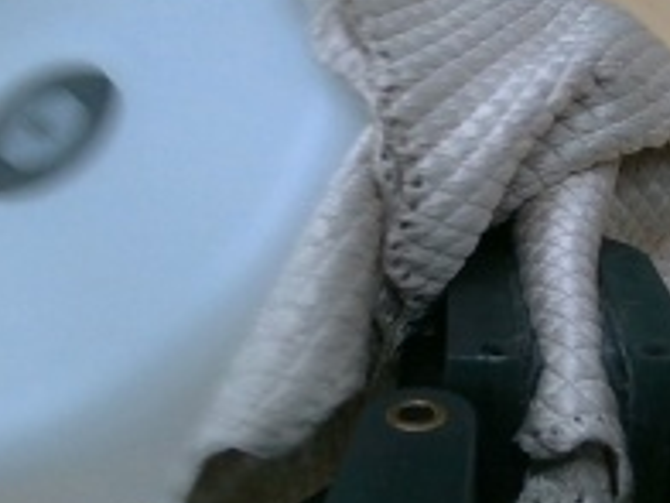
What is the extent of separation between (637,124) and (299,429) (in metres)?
0.055

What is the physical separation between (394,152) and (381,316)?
19 millimetres

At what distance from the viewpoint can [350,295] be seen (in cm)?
7.7

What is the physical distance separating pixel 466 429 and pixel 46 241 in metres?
0.050

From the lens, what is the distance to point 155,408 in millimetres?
83

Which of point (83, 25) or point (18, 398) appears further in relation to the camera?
point (83, 25)

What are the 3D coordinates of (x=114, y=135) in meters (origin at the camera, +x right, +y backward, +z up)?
(-0.025, -0.091, 0.013)

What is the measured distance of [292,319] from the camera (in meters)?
0.074

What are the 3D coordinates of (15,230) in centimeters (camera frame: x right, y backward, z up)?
(-3.4, -8.9, 0.2)

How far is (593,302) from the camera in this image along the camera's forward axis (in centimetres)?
8.2

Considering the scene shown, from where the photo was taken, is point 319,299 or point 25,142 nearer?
point 319,299

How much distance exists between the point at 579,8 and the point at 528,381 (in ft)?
0.163

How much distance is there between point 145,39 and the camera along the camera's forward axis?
98 mm

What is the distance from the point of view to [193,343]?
0.268 ft

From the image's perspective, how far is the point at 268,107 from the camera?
3.52 inches

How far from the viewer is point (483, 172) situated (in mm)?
81

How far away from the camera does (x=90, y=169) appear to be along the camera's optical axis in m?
0.090

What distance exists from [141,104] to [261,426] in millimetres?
41

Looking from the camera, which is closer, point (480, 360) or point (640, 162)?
point (480, 360)

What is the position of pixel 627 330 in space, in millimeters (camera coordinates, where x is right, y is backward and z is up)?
(31, -75, -8)

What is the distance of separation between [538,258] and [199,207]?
39 millimetres
